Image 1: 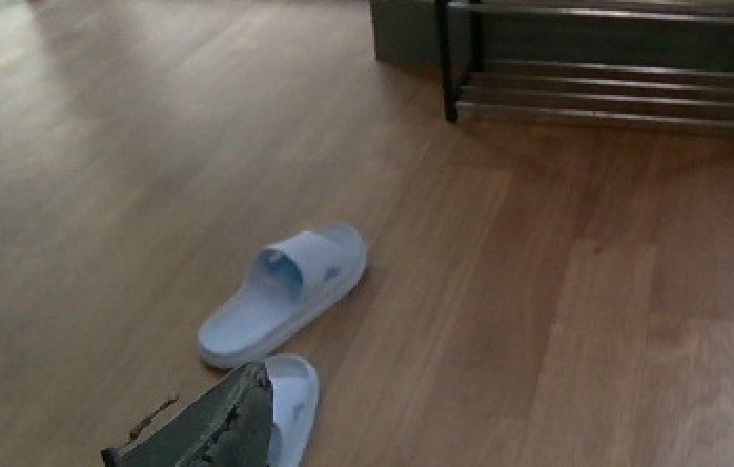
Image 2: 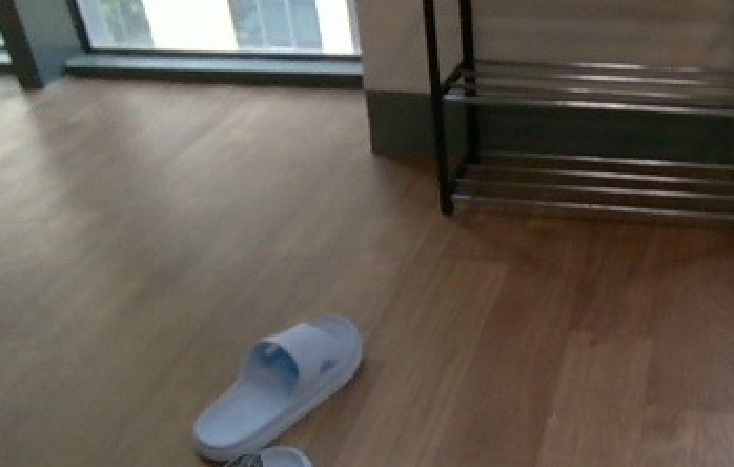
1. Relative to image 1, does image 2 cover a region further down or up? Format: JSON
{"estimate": "up"}
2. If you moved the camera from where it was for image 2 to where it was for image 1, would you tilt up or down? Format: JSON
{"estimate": "down"}
